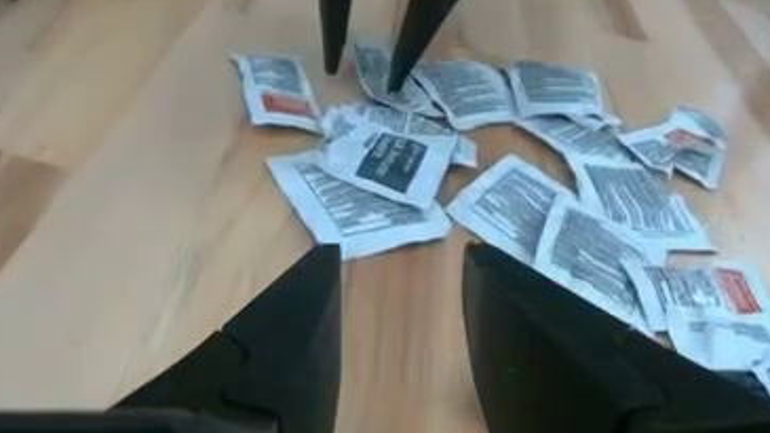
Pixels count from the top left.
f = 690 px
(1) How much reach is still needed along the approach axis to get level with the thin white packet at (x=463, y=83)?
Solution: 23.3 cm
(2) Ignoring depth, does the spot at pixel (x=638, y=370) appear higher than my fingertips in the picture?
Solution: no
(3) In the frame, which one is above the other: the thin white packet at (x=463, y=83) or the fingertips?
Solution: the thin white packet at (x=463, y=83)
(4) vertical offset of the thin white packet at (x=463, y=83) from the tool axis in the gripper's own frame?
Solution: 2.4 cm down
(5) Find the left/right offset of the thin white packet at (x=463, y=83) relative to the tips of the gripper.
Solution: 4.7 cm to the right
